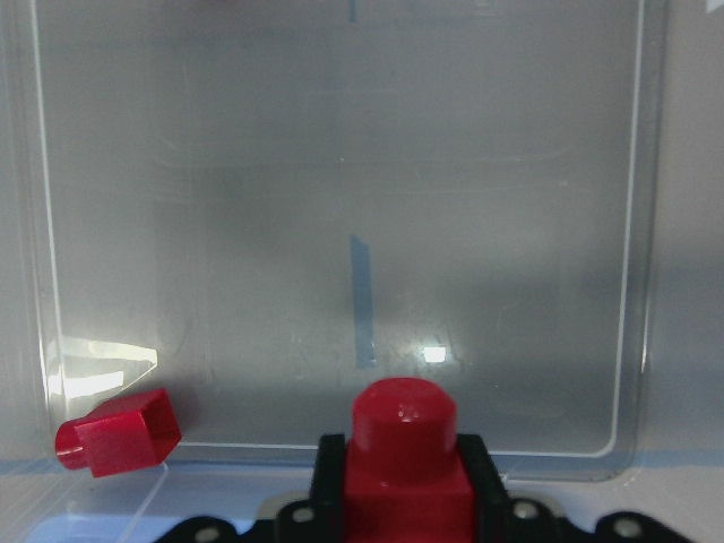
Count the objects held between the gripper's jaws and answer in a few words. One object
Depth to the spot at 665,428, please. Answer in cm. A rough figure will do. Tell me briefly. Looking through the camera, the spot at 665,428 is about 28 cm away.
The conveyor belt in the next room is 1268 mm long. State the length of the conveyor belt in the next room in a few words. 1268 mm
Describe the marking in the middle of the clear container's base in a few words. A blue strip
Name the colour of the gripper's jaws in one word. Black
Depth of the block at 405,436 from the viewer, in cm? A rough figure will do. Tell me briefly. Looking through the camera, the block at 405,436 is about 12 cm away.
